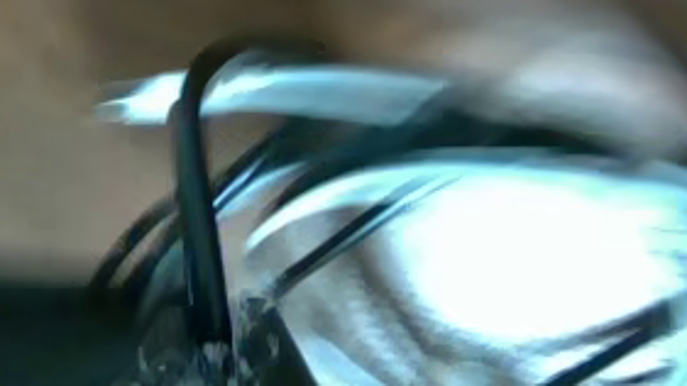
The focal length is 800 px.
### How far away from the viewer does the surface at (634, 243) sit, in millimetres?
205 mm.

### What is the depth value of the surface at (539, 284), in millimetres?
220 mm.

### How far is the surface at (321, 199) from where the picture was taken, in millimetres?
239 mm.

### The surface at (683, 260) is how far from the camera, in millimetres?
202 mm.

### How far does the surface at (438, 116) lie from the point of view of this shot, in millimetres?
217 mm.

### Estimate how far from the lens the surface at (155, 91) is. (in millimetres)
261 mm.

